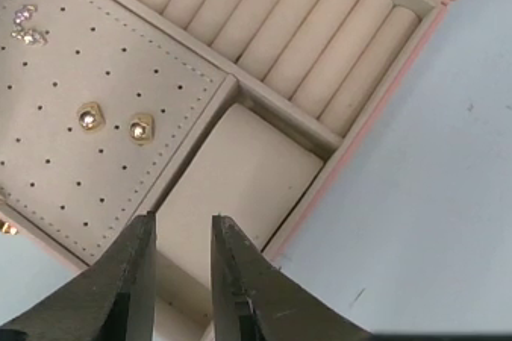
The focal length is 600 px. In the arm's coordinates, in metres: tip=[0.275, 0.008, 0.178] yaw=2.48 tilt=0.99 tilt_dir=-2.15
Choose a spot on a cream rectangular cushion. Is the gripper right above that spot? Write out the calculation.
Cream rectangular cushion: at (249, 175)
Going straight down, the gripper lands at: (226, 224)
Error right in the picture ≈ 0.015 m
Error up in the picture ≈ 0.020 m
Picture right, in the arm's axes = (cos(yaw), sin(yaw)) = (cos(2.48), sin(2.48)) = (-0.789, 0.614)
Picture up, in the arm's axes = (-sin(yaw), cos(yaw)) = (-0.614, -0.789)
Move = error right · picture right + error up · picture up = 0.015 · (-0.789, 0.614) + 0.020 · (-0.614, -0.789) = (-0.024, -0.007) m
Target = tip + move = (0.275, 0.008) + (-0.024, -0.007) = (0.251, 0.001) m
Length of the move = √((-0.024)² + (-0.007)²) = 0.025 m
Lined up (within 0.02 m)? 0.025 ≥ 0.02, so no
